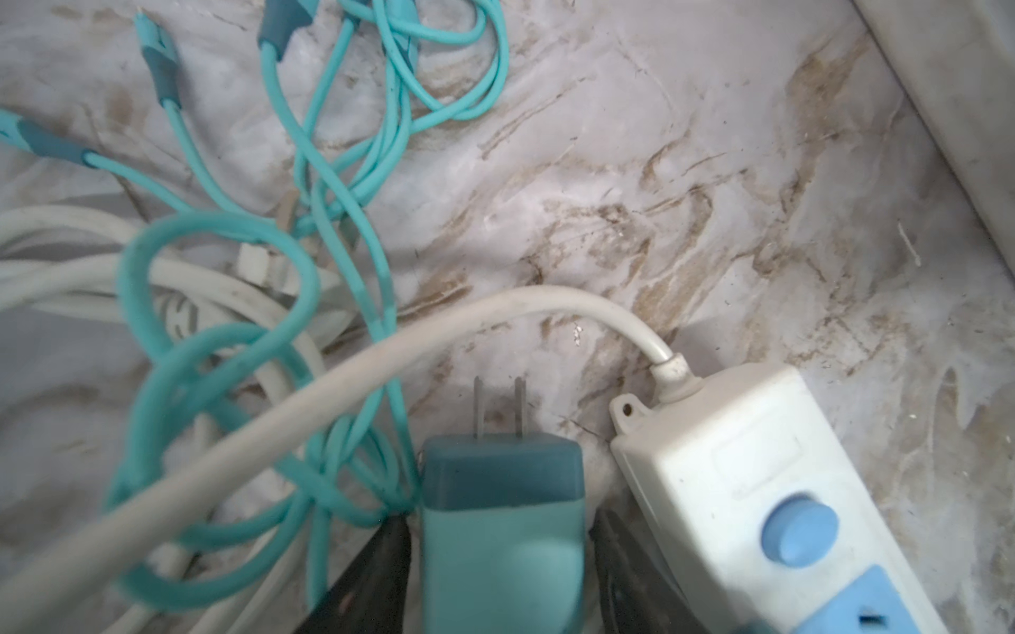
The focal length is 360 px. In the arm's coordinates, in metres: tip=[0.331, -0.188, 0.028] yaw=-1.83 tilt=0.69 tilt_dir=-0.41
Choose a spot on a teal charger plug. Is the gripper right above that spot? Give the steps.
Teal charger plug: pixel (501, 526)
Where the gripper would land: (501, 530)
Offset right in the picture ≈ -0.001 m
Offset up in the picture ≈ 0.005 m
Picture right, in the arm's axes = (cos(yaw), sin(yaw)) = (cos(-1.83), sin(-1.83)) = (-0.256, -0.967)
Picture up, in the arm's axes = (-sin(yaw), cos(yaw)) = (0.967, -0.256)
Move = offset right · picture right + offset up · picture up = -0.001 · (-0.256, -0.967) + 0.005 · (0.967, -0.256) = (0.005, 0.000) m
Goal = tip + move = (0.331, -0.188) + (0.005, 0.000) = (0.336, -0.188) m
Length of the move = √(0.005² + 0.000²) = 0.005 m
Lined up (within 0.02 m)? 0.005 < 0.02, so yes
